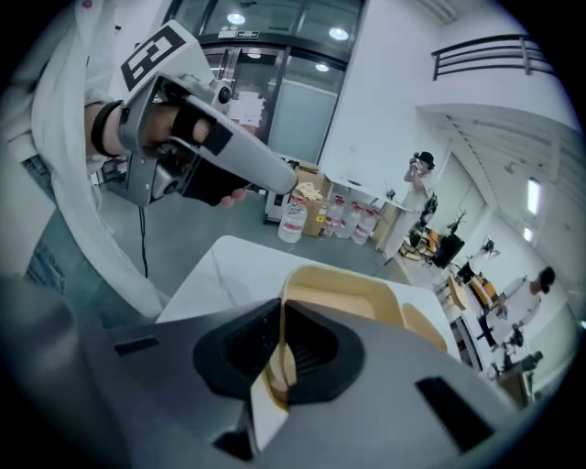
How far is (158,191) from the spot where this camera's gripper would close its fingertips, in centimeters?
13.8

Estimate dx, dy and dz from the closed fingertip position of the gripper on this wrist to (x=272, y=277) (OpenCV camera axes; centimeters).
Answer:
(-1.7, 3.0, 15.1)

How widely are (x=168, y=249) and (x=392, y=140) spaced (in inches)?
126.86

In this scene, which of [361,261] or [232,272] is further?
[361,261]

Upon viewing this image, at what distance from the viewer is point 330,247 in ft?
5.690

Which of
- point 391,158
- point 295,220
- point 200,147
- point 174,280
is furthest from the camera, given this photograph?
point 391,158

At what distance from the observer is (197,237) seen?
1.336 meters

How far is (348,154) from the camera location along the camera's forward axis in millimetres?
1773

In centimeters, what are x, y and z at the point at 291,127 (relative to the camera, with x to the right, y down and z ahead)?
(10.6, -167.3, 187.0)

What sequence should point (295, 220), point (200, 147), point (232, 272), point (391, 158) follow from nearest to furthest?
point (200, 147)
point (232, 272)
point (295, 220)
point (391, 158)

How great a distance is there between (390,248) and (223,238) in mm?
2280

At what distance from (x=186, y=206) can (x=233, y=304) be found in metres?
1.996

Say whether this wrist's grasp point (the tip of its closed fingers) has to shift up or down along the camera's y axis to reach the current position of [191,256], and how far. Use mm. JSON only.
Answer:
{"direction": "down", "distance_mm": 160}

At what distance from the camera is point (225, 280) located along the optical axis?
22.6cm

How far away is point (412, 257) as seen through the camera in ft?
8.364

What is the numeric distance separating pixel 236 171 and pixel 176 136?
6.3 cm

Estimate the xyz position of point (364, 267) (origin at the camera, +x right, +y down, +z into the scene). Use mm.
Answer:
(1034, 434, 1617)

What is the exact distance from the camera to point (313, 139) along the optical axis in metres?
1.964

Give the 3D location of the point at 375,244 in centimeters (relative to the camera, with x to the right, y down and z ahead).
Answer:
(153.9, 17.9, 208.9)

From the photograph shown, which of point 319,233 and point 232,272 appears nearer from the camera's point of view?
point 232,272

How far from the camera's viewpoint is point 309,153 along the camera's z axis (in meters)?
2.107

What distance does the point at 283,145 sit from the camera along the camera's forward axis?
6.701ft

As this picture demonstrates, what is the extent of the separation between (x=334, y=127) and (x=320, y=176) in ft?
2.420

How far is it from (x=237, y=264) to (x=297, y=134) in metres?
2.369

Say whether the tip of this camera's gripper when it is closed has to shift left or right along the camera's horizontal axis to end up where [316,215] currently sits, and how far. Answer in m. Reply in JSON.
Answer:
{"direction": "right", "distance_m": 0.380}

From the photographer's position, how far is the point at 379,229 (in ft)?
6.994

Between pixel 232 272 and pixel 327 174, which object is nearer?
pixel 232 272
